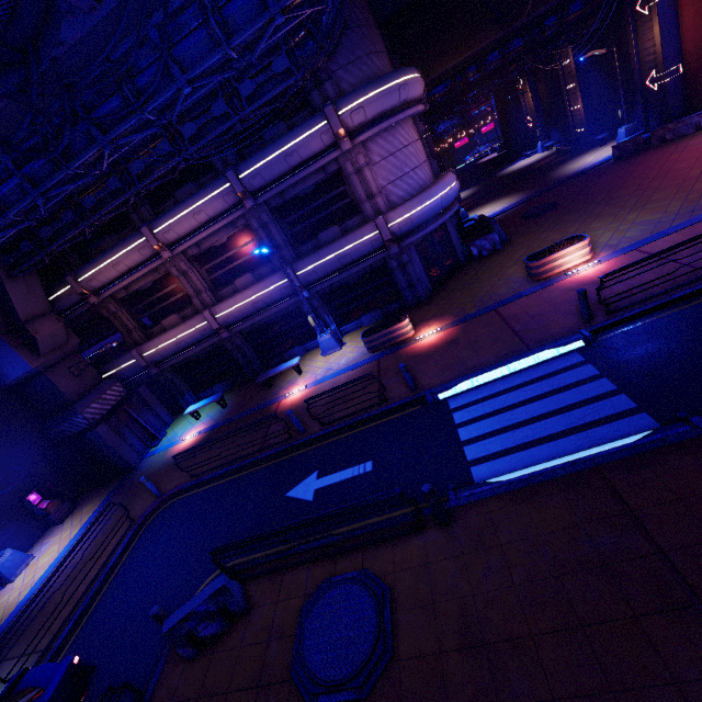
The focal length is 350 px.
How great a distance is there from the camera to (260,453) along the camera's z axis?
13117 millimetres

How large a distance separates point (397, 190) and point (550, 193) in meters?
13.0

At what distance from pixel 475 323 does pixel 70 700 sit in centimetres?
1476

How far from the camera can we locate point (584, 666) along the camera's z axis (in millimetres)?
4625

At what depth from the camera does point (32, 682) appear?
24.4 feet

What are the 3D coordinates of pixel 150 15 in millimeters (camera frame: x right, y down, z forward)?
(-4226, -7074, 7410)

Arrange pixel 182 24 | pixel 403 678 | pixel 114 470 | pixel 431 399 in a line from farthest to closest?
pixel 114 470, pixel 431 399, pixel 182 24, pixel 403 678

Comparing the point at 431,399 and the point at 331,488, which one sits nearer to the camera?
the point at 331,488

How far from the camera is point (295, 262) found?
1681cm

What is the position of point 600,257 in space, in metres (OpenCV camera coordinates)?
(9.30, -3.49, 13.08)

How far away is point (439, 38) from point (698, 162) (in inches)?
565

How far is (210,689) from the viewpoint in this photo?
6730 millimetres

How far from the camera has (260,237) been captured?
1703 centimetres

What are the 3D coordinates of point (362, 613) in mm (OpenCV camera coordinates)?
(211, 4812, 6430)

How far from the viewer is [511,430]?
8.65 metres

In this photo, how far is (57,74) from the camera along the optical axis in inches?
292

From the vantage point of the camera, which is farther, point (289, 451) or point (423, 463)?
point (289, 451)

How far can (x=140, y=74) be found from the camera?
8.01 metres

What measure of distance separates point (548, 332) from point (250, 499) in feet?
35.5

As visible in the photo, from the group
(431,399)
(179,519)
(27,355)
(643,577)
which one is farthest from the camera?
(27,355)

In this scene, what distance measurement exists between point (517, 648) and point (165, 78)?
12.7 meters

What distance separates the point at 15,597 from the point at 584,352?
69.4ft

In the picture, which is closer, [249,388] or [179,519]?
[179,519]
